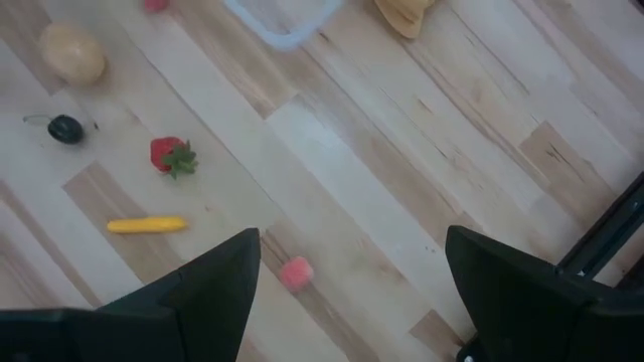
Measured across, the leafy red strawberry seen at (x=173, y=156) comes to 0.036 m.
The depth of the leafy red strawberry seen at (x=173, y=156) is 0.275 m.
